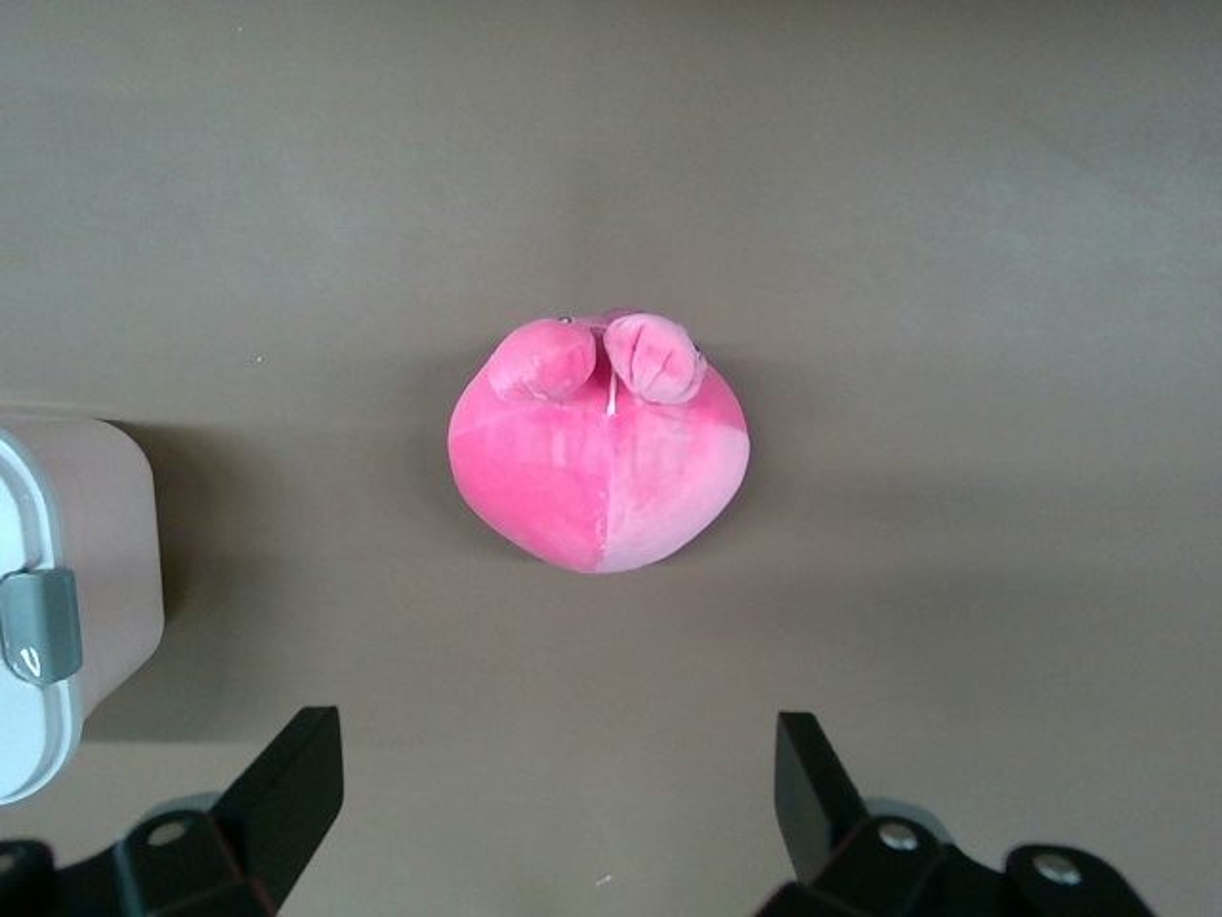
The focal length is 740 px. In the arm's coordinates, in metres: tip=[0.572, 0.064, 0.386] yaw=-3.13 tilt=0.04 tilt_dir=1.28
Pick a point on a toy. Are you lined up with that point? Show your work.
Toy: at (598, 453)
Where the gripper would land: (597, 498)
Gap right in the image ≈ 0.001 m
Gap up in the image ≈ 0.026 m
Image right, in the arm's axes = (cos(yaw), sin(yaw)) = (cos(-3.13), sin(-3.13)) = (-1.000, -0.012)
Image up, in the arm's axes = (-sin(yaw), cos(yaw)) = (0.012, -1.000)
Move = gap right × image right + gap up × image up = 0.001 × (-1.000, -0.012) + 0.026 × (0.012, -1.000) = (-0.001, -0.026) m
Target = tip + move = (0.572, 0.064) + (-0.001, -0.026) = (0.571, 0.038) m
Distance to move = √((-0.001)² + (-0.026)²) = 0.026 m
Lined up (within 0.02 m)? 0.026 ≥ 0.02, so no
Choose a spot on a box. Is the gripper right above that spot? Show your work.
Box: at (69, 612)
Where the gripper would land: (597, 498)
Gap right in the image ≈ -0.304 m
Gap up in the image ≈ -0.061 m
Image right, in the arm's axes = (cos(yaw), sin(yaw)) = (cos(-3.13), sin(-3.13)) = (-1.000, -0.012)
Image up, in the arm's axes = (-sin(yaw), cos(yaw)) = (0.012, -1.000)
Move = gap right × image right + gap up × image up = -0.304 × (-1.000, -0.012) + (-0.061) × (0.012, -1.000) = (0.303, 0.065) m
Target = tip + move = (0.572, 0.064) + (0.303, 0.065) = (0.875, 0.129) m
Distance to move = √(0.303² + 0.065²) = 0.310 m
Lined up (within 0.02 m)? 0.310 ≥ 0.02, so no
